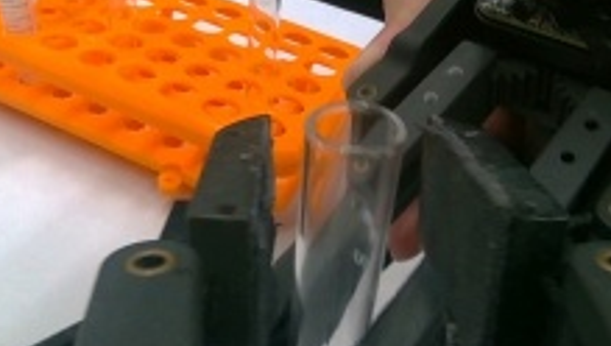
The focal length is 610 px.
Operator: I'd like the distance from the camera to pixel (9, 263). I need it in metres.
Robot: 0.243 m
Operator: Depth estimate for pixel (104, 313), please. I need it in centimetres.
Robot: 6.3 cm
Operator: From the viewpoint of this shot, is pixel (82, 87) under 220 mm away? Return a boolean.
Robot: False
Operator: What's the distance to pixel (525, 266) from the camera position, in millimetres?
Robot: 76 mm
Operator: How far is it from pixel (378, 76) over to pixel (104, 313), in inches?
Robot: 4.4 in
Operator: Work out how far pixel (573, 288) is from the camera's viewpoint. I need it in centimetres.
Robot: 7.0 cm
